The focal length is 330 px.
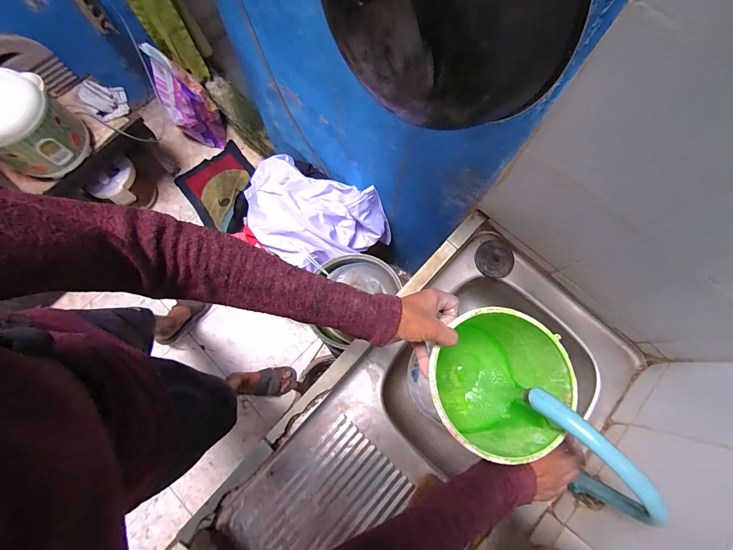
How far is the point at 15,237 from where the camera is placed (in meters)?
0.217

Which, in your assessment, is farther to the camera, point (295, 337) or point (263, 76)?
point (295, 337)

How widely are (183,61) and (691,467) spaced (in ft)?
6.798

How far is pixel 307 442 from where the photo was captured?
589 millimetres

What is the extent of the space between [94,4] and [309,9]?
124.2 centimetres

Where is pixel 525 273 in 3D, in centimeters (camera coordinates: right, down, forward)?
(33.2, -0.4, 67.8)

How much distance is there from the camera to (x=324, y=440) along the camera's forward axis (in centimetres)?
59.1

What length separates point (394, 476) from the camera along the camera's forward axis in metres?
0.582

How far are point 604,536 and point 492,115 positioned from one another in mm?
607

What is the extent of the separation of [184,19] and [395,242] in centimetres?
123.0

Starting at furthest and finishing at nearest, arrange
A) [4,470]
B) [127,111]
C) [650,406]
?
[127,111], [650,406], [4,470]

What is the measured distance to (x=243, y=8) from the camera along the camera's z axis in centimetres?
71.2

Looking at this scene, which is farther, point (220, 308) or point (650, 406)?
point (220, 308)

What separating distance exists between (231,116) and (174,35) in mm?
353

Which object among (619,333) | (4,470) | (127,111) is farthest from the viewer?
(127,111)

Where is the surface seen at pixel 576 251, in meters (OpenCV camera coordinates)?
(0.363, -0.040, 0.563)

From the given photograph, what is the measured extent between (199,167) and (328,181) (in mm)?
896

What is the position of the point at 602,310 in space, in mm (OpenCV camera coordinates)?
(442, 67, 610)

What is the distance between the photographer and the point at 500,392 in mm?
539

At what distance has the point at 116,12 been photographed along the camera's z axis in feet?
4.217

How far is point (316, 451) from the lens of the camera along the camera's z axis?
1.919 ft

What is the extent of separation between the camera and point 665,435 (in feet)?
1.620

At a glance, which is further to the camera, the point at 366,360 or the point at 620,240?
the point at 366,360
